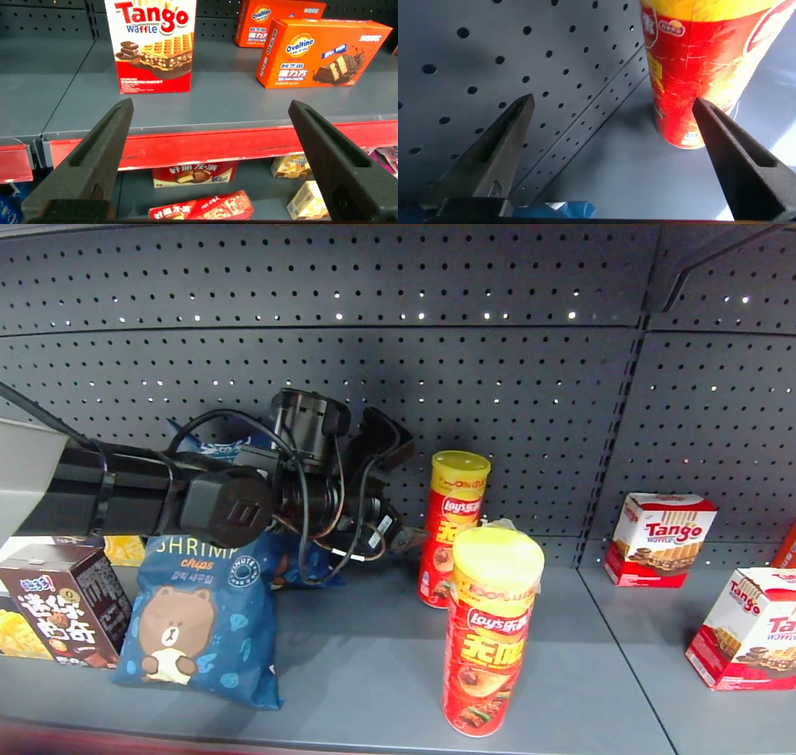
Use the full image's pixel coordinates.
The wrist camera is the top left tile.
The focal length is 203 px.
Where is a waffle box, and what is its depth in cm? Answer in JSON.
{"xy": [151, 42], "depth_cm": 26.8}
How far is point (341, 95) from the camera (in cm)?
34.0
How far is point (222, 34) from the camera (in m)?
0.526
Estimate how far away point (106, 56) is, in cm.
38.6
